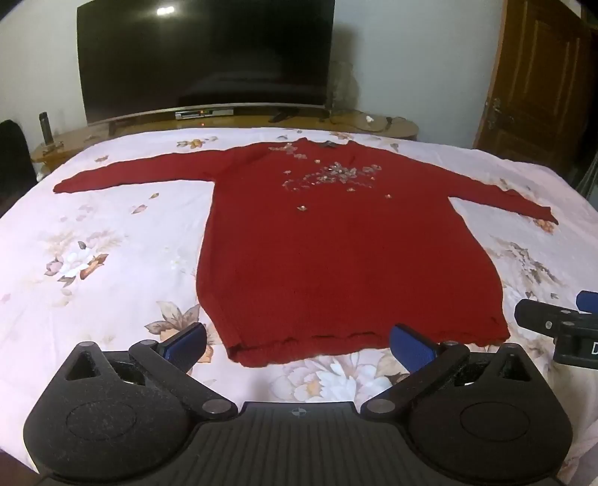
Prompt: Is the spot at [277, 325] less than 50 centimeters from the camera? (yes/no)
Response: yes

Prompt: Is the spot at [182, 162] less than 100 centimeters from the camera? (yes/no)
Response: yes

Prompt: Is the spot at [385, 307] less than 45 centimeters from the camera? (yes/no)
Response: yes

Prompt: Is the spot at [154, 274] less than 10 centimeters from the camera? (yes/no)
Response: no

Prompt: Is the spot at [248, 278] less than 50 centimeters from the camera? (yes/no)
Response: yes

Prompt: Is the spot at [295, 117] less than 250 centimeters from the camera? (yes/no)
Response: yes

